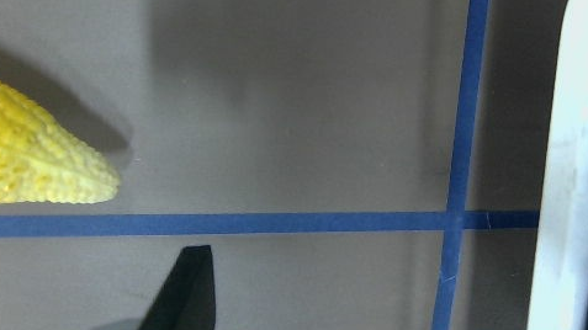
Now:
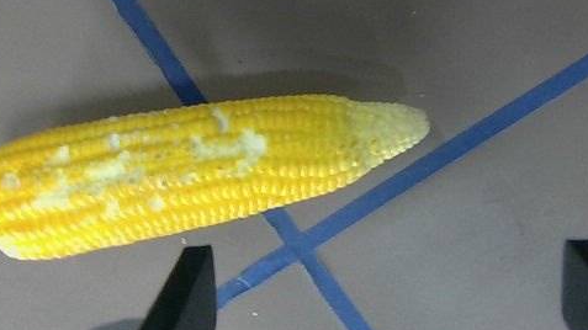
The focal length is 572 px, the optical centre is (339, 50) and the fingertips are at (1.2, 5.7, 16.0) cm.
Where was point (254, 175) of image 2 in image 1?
out of view
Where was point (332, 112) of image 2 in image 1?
[23, 125]
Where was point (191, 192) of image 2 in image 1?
out of view
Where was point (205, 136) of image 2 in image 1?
out of view
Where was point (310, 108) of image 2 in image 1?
[3, 107]
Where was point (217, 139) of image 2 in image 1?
out of view
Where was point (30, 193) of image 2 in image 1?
out of view
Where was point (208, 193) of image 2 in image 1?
out of view
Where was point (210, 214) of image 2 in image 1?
out of view
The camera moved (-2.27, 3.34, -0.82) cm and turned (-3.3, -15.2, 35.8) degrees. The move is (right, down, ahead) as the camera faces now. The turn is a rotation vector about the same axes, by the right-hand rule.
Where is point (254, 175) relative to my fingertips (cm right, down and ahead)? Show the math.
In image 1: out of view, so can't triangulate
Depth ≈ 22.3 cm
Right of the camera = (x − centre x) × depth ÷ focal length = (254 − 339) × 22.3 ÷ 572 = -3.3 cm
Down from the camera = (y − centre y) × depth ÷ focal length = (175 − 50) × 22.3 ÷ 572 = 4.9 cm
From the fingertips = (right, down, depth) − fingertips = (-3.3, 4.9, 22.3) − (1.2, 5.7, 16.0) = (-4.5, -0.8, 6.3) cm
Is that point where the fingertips would close? no
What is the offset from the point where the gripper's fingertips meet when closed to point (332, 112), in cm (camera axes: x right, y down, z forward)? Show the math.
In image 1: (23, 125)
Lens distortion: small
Without the rotation = (23, 125) rotated by (3.3, 15.2, -35.8) degrees = (274, 199)
Shift in y = 199 − 112 = 87 px
Pixels from centre = 199 − 50 = 149 px
Depth = (focal length × move down − pixels from centre × move ahead) ÷ shift = (572 × 3.34 − 149 × (-0.82)) ÷ 87 = (1910.48 − (-122.18)) ÷ 87 = 2032.66 ÷ 87 = 23.4 cm
Right of the camera = (x − centre x) × depth ÷ focal length = (332 − 339) × 23.4 ÷ 572 = -0.3 cm
Down from the camera = (y − centre y) × depth ÷ focal length = (112 − 50) × 23.4 ÷ 572 = 2.5 cm
From the fingertips = (right, down, depth) − fingertips = (-0.3, 2.5, 23.4) − (1.2, 5.7, 16.0) = (-1.5, -3.2, 7.4) cm
Is that point where the fingertips would close? no
